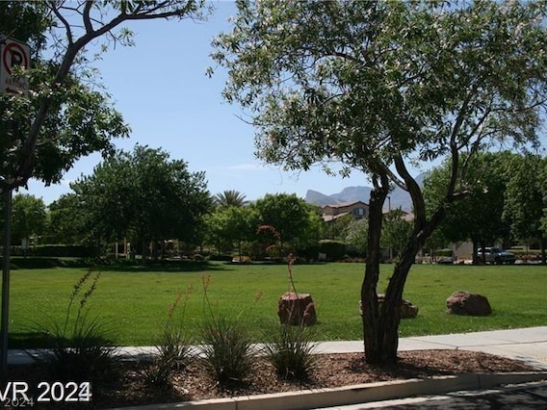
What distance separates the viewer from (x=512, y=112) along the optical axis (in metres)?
10.6

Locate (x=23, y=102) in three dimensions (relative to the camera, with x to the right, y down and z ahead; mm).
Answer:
(-2679, -1099, 6688)

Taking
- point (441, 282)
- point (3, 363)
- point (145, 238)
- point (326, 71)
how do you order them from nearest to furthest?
point (3, 363), point (326, 71), point (441, 282), point (145, 238)

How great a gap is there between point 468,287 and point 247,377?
21.0 m

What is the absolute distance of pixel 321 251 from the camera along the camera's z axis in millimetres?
76785

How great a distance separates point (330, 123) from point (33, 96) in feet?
12.8

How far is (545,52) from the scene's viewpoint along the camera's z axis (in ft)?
30.4

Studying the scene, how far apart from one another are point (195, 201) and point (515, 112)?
153 feet

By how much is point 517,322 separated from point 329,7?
9728 mm

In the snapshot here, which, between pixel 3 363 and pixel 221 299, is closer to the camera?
pixel 3 363

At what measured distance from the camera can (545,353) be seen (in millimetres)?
11454

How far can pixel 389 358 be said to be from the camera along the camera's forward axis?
9.66 meters

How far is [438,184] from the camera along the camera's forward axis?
141 feet

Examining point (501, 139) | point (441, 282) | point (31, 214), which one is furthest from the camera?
point (31, 214)

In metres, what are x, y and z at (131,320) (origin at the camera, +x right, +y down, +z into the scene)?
(-3.26, 2.66, 14.26)

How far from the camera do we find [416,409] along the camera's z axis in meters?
7.65

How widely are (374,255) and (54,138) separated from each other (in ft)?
16.4

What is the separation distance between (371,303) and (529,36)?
4597 millimetres

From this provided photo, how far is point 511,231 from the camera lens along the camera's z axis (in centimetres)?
6082

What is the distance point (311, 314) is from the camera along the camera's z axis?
1333 cm

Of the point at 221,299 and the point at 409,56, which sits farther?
the point at 221,299

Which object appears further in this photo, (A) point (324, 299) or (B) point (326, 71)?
(A) point (324, 299)

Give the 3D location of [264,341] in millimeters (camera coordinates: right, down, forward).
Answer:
(-138, 2059, 9363)
